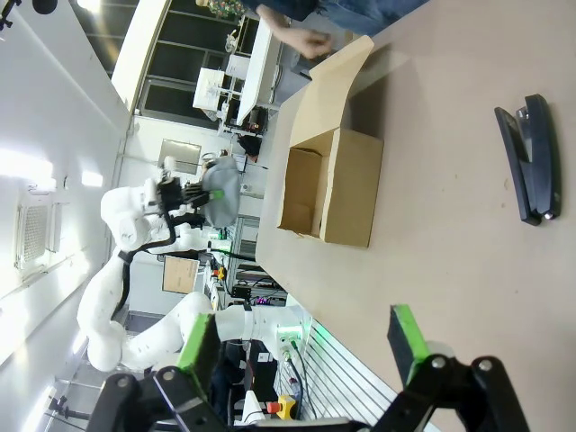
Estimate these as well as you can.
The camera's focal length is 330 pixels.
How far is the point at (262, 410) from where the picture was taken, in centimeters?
99 centimeters.

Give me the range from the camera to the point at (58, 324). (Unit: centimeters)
304 centimeters.

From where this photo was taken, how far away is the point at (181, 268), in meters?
3.05 meters.

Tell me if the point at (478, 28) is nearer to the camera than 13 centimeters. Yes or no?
No.

